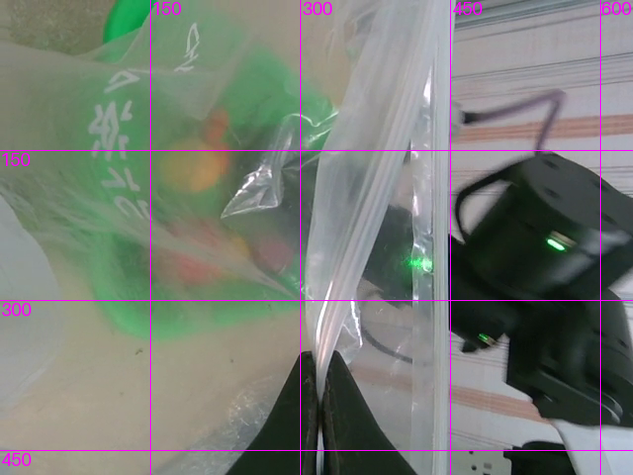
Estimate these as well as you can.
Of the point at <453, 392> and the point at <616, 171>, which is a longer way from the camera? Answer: The point at <453, 392>.
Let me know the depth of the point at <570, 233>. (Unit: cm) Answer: Approximately 19.1 cm.
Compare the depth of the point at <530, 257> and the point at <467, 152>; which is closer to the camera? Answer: The point at <530, 257>.
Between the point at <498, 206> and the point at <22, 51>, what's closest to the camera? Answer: The point at <498, 206>.
